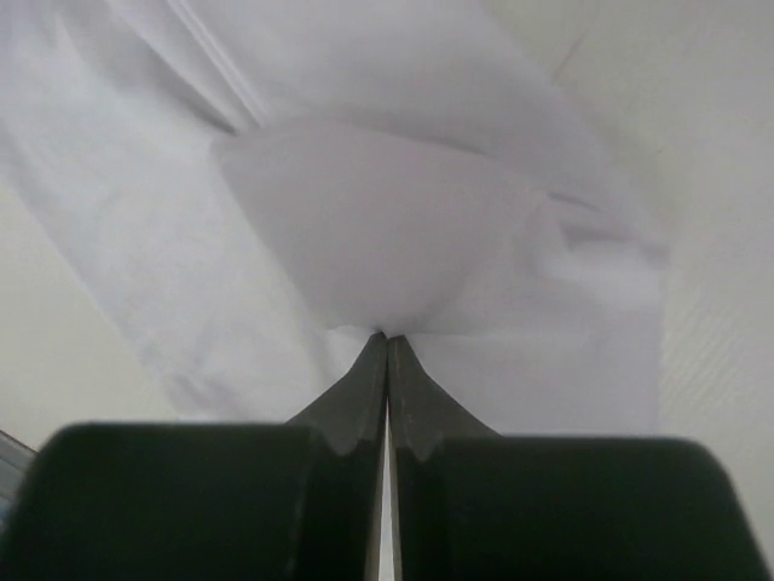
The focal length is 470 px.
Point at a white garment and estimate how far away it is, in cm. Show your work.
Position in the image: (525, 303)
Opposite edges: (36, 216), (642, 216)
Size in pixels = 642 - 36 = 606 px
Actual size ≈ 34.5 cm
Distance = focal length × actual size / size in pixels = 470 × 34.5 / 606 = 26.8 cm
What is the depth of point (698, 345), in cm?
23.6
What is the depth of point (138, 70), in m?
0.258
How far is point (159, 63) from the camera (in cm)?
25.6
